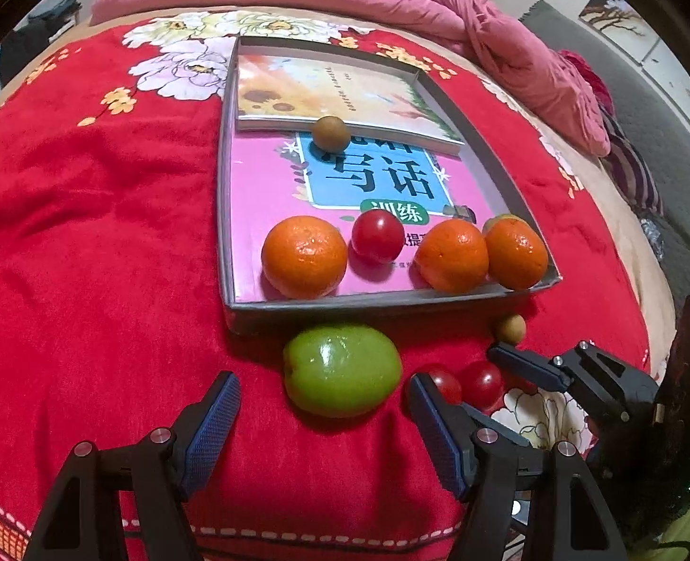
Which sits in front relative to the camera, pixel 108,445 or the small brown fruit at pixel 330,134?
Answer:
pixel 108,445
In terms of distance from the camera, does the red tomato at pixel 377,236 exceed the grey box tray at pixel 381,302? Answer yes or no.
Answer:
yes
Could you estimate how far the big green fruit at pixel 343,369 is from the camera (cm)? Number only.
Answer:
10.8
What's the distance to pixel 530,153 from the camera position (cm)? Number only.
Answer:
32.3
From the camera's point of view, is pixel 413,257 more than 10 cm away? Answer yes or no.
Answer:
yes
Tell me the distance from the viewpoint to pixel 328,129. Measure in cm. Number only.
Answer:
17.6
